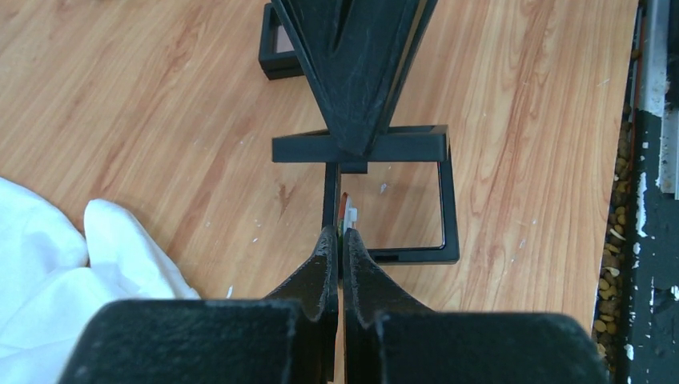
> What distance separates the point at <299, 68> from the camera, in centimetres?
Roughly 28.2 centimetres.
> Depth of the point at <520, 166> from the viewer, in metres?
Maybe 0.229 metres.
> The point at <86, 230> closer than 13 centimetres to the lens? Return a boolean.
False
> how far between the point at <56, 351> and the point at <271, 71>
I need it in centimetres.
23.4 centimetres or so.
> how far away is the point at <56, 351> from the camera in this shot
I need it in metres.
0.190 metres from the camera.
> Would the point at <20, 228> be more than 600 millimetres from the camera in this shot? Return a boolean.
False
